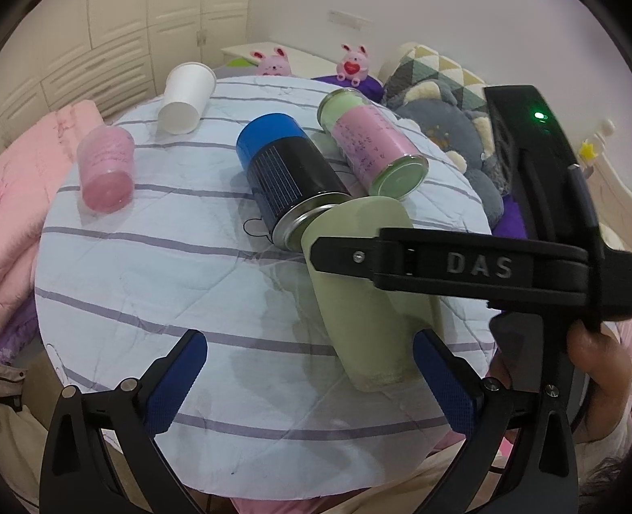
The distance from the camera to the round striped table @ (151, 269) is 161 millimetres.
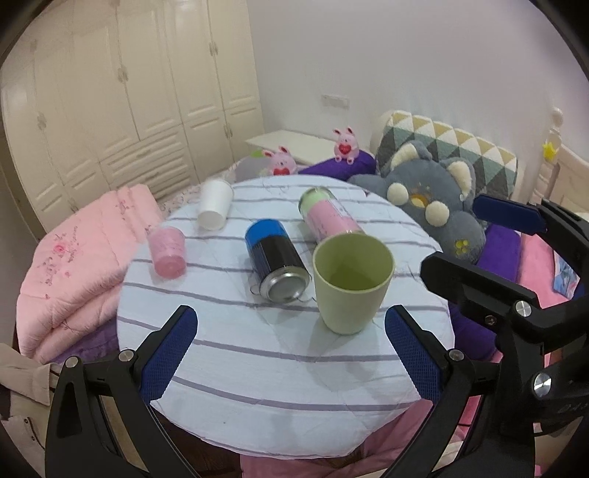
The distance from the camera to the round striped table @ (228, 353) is 237 millimetres.
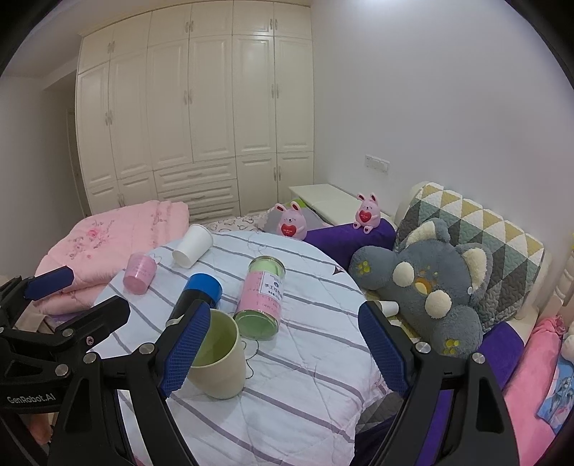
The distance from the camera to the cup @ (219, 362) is 169 millimetres.
